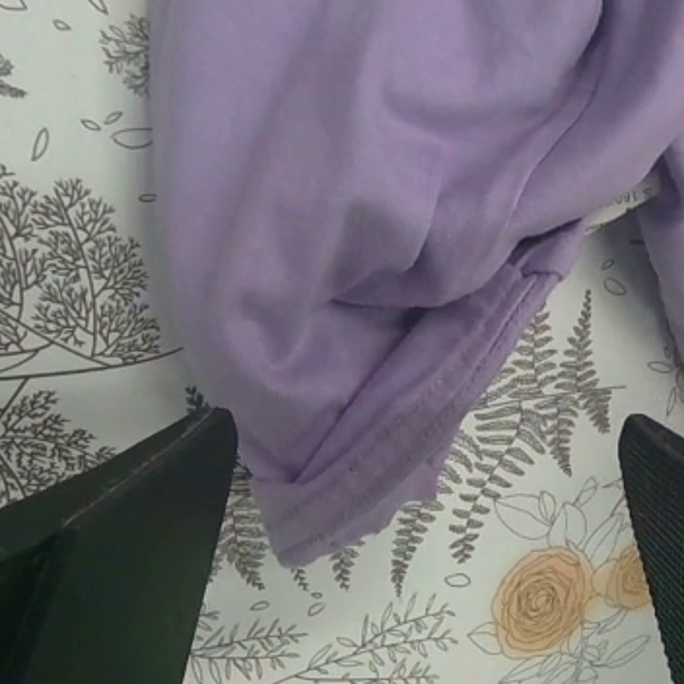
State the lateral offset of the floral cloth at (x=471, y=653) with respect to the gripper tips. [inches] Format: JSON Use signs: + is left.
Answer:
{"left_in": -0.6}
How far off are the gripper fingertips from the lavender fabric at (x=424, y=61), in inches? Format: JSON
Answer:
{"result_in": 3.0}
